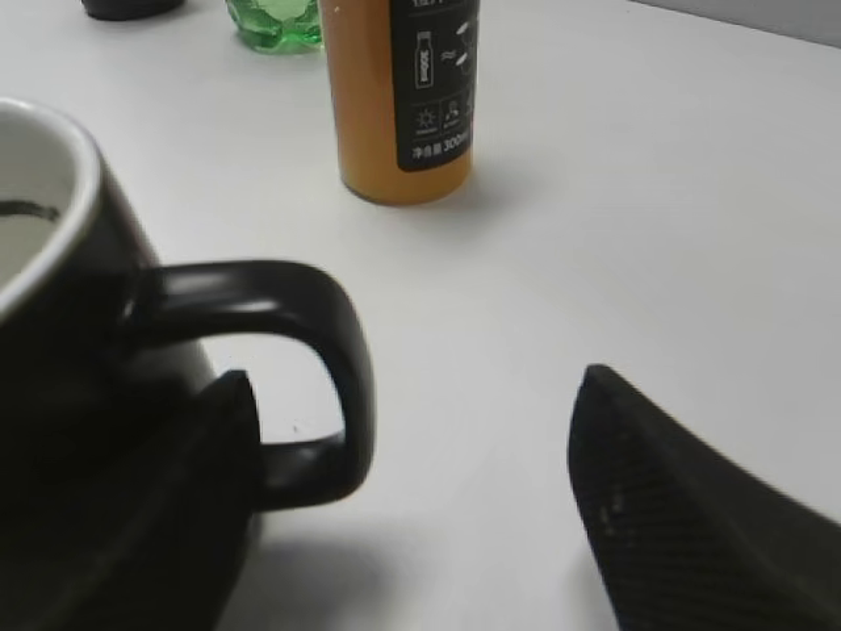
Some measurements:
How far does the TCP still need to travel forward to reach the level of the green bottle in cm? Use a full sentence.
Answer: Measured along the approach axis, the fingertips are short of the green bottle by 28.5 centimeters.
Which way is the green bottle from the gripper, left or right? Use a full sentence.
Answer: With the gripper as reference, the green bottle sits to the left.
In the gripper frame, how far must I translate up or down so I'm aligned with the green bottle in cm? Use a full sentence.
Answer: In the gripper frame, the vertical correction needed to align with the green bottle is 5.9 centimeters up.
